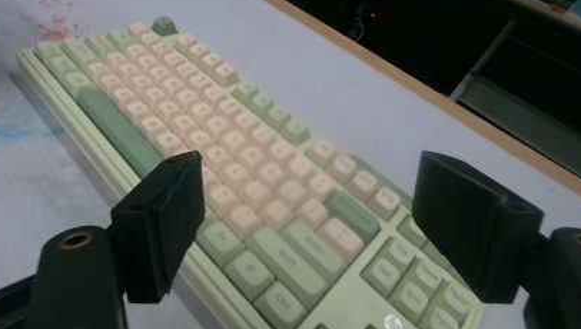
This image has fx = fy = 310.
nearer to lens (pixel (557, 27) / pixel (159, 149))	Pixel (159, 149)
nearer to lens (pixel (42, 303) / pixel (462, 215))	Pixel (42, 303)
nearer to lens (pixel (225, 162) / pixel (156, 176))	Pixel (156, 176)
